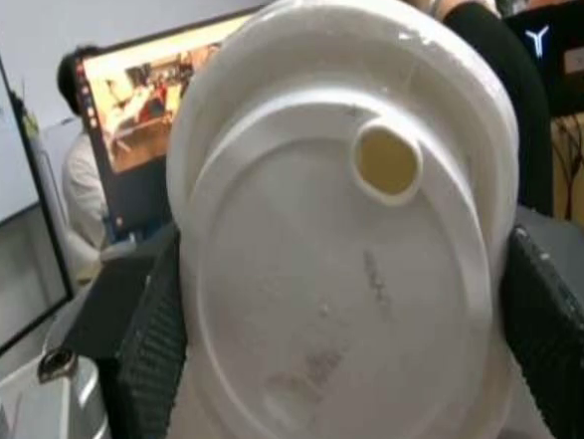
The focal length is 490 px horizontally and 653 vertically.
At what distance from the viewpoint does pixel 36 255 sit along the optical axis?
9.236 feet

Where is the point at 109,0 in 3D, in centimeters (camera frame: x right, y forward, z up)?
(-124.2, 322.5, 111.7)

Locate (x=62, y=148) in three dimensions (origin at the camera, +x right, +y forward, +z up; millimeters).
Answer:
(-1279, 2657, 295)

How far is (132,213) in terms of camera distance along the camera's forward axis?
1244 mm

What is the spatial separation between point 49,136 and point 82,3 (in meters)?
0.780

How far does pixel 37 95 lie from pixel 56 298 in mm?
918

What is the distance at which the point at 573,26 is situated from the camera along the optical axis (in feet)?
4.218

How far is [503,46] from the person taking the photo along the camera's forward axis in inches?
42.28

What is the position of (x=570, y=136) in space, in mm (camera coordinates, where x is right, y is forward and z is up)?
(755, 1303, 169)

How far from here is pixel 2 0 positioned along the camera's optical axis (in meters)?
2.525

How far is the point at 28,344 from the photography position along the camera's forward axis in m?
2.724

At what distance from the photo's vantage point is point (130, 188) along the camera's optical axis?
123.9 centimetres

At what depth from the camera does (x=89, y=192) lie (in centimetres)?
185.5

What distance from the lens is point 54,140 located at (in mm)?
2636

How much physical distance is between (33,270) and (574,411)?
312.7 centimetres
